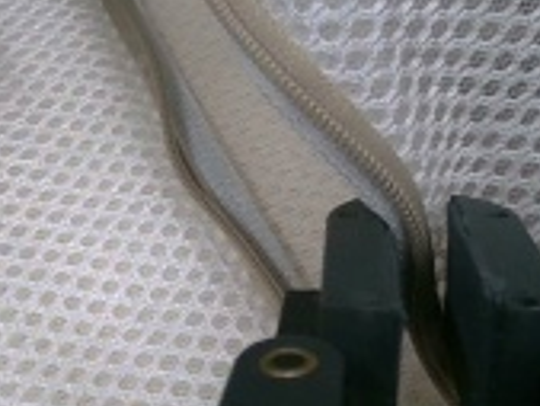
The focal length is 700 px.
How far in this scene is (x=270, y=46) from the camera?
4.85 inches

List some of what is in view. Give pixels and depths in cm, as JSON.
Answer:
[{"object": "beige zipper", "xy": [321, 123], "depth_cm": 11.8}]

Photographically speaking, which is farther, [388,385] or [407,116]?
[407,116]

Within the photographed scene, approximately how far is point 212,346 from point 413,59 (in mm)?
56

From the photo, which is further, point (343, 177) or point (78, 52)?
point (78, 52)

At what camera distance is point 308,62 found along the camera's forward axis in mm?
122

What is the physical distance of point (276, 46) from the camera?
0.403ft

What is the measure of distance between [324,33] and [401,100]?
17 millimetres

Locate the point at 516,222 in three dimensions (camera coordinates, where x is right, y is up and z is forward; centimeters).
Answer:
(3.4, -0.3, 9.2)

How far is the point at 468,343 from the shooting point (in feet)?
0.271

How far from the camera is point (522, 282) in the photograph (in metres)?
0.077

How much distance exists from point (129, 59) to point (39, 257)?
4.7 centimetres

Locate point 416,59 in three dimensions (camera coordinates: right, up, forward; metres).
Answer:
(0.025, 0.024, 0.114)

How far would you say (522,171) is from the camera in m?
0.106

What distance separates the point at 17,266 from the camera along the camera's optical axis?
116mm

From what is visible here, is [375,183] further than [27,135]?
No

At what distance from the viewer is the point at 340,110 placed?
117 millimetres

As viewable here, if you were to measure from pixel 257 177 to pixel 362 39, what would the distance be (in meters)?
0.030
